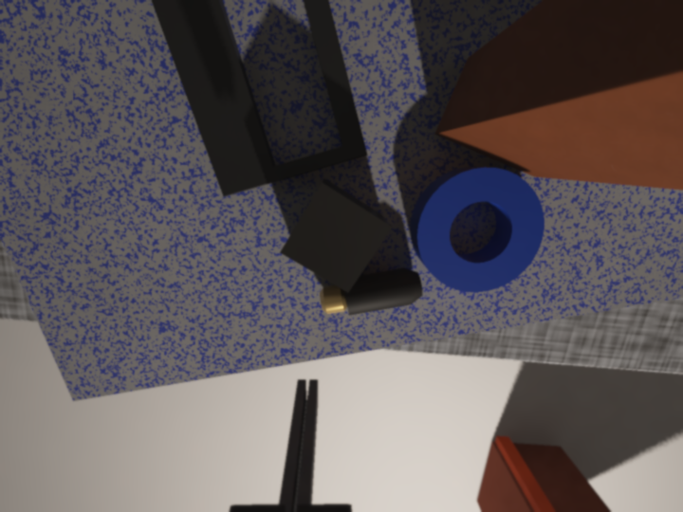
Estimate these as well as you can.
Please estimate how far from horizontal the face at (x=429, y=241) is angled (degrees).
About 0 degrees.

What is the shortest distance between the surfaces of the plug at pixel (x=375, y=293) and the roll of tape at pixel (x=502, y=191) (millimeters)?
About 5 millimeters.

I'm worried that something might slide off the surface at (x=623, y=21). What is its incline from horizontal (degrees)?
About 90 degrees.

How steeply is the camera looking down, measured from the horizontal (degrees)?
About 75 degrees.

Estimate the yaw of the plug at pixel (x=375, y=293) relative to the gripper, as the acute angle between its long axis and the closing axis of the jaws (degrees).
About 11 degrees.

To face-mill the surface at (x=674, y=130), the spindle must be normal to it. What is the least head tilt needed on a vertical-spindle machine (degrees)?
About 90 degrees.

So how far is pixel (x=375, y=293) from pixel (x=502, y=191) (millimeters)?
About 81 millimeters.

